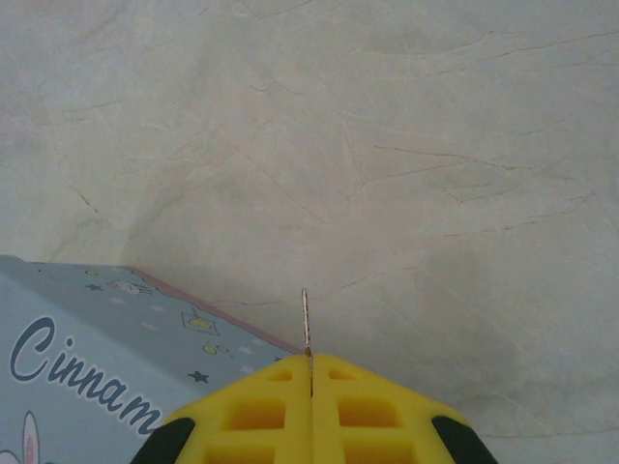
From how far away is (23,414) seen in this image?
0.119 metres

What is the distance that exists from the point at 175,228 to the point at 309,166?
78 millimetres

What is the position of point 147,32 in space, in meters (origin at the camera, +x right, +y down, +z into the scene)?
(-0.092, -0.118, 0.221)

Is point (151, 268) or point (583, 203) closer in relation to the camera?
point (583, 203)

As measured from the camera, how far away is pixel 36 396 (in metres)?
0.119

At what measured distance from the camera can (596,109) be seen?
0.140m

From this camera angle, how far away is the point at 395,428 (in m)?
0.061

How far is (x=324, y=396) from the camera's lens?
7.1 centimetres

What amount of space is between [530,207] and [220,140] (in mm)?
144

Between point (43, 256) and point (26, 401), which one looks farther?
point (43, 256)

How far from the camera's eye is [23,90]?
0.831 feet

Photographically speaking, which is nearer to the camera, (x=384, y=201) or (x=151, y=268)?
(x=384, y=201)

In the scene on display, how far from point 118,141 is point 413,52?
166 mm

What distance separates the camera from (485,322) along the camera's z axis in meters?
0.144

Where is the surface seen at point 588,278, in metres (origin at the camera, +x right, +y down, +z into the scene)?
(0.102, 0.016, 0.135)

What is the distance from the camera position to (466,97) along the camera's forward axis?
0.512 feet

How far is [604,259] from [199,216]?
0.172 metres
